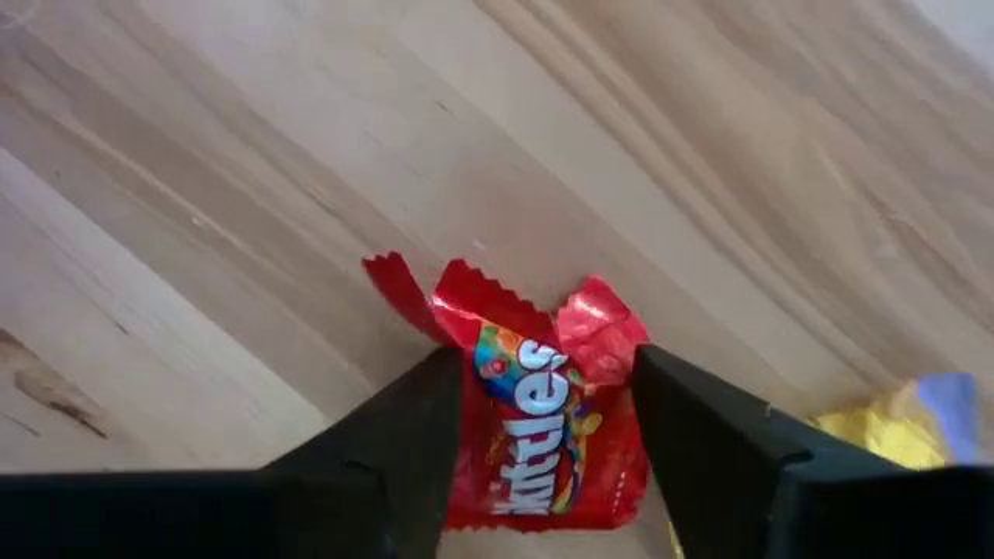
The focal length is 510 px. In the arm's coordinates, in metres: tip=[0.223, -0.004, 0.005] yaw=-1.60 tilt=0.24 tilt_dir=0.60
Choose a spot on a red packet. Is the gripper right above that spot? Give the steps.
Red packet: pixel (528, 418)
Where the gripper would land: (555, 364)
Error right in the image ≈ -0.005 m
Error up in the image ≈ -0.007 m
Image right, in the arm's axes = (cos(yaw), sin(yaw)) = (cos(-1.60), sin(-1.60)) = (-0.029, -1.000)
Image up, in the arm's axes = (-sin(yaw), cos(yaw)) = (1.000, -0.029)
Move = error right · image right + error up · image up = -0.005 · (-0.029, -1.000) + (-0.007) · (1.000, -0.029) = (-0.007, 0.005) m
Goal = tip + move = (0.223, -0.004) + (-0.007, 0.005) = (0.216, 0.001) m
Distance to move = √((-0.007)² + 0.005²) = 0.009 m
Lined up (within 0.02 m)? 0.009 < 0.02, so yes
